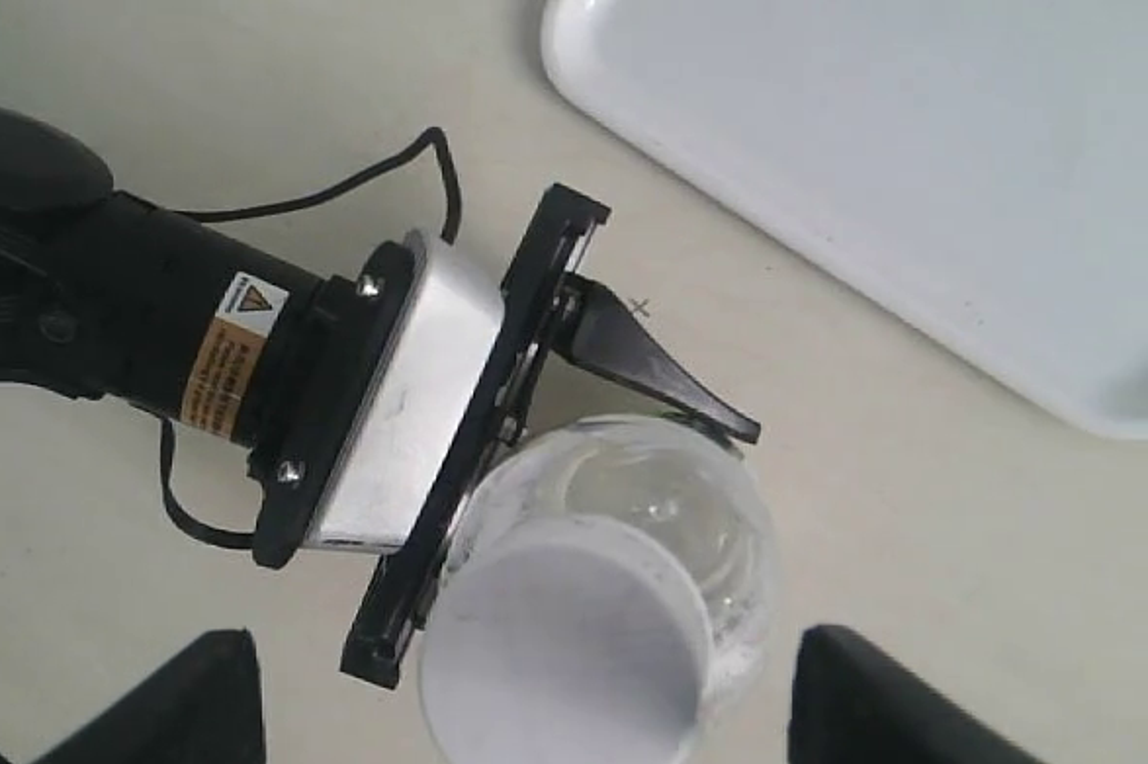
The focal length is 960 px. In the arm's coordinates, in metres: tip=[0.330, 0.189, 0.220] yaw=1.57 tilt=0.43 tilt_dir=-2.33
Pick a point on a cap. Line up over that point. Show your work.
Cap: pixel (566, 680)
Spot straight below the gripper: (548, 684)
Offset right in the picture ≈ 0.002 m
Offset up in the picture ≈ 0.001 m
Picture right, in the arm's axes = (cos(yaw), sin(yaw)) = (cos(1.57), sin(1.57)) = (0.001, 1.000)
Picture up, in the arm's axes = (-sin(yaw), cos(yaw)) = (-1.000, 0.001)
Move = offset right · picture right + offset up · picture up = 0.002 · (0.001, 1.000) + 0.001 · (-1.000, 0.001) = (-0.001, 0.002) m
Target = tip + move = (0.330, 0.189) + (-0.001, 0.002) = (0.329, 0.191) m
Length of the move = √((-0.001)² + 0.002²) = 0.002 m
Lined up already (within 0.02 m)? 0.002 < 0.02, so yes
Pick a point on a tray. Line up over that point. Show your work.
Tray: pixel (914, 176)
Spot straight below the gripper: (548, 684)
Offset right in the picture ≈ 0.058 m
Offset up in the picture ≈ 0.110 m
Picture right, in the arm's axes = (cos(yaw), sin(yaw)) = (cos(1.57), sin(1.57)) = (0.001, 1.000)
Picture up, in the arm's axes = (-sin(yaw), cos(yaw)) = (-1.000, 0.001)
Move = offset right · picture right + offset up · picture up = 0.058 · (0.001, 1.000) + 0.110 · (-1.000, 0.001) = (-0.110, 0.058) m
Target = tip + move = (0.330, 0.189) + (-0.110, 0.058) = (0.220, 0.247) m
Length of the move = √((-0.110)² + 0.058²) = 0.124 m
Lined up already (within 0.02 m)? 0.124 ≥ 0.02, so no
